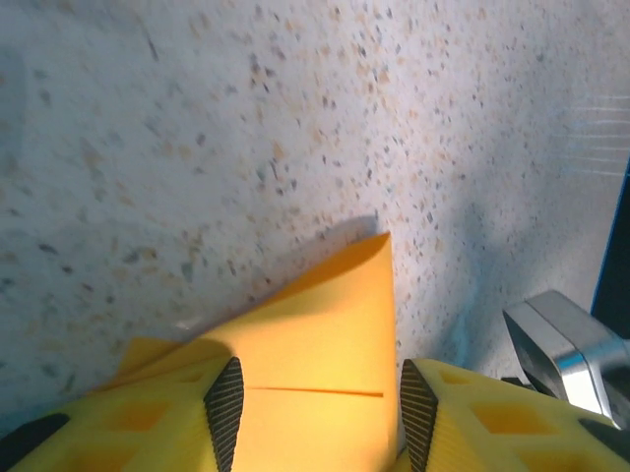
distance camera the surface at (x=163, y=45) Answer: About 2.7 inches.
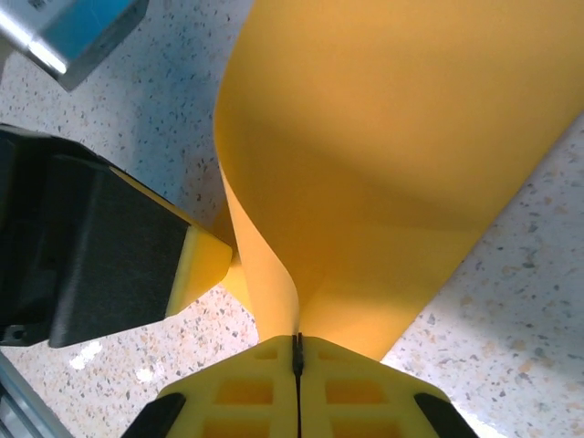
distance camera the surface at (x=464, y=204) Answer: About 4.7 inches.
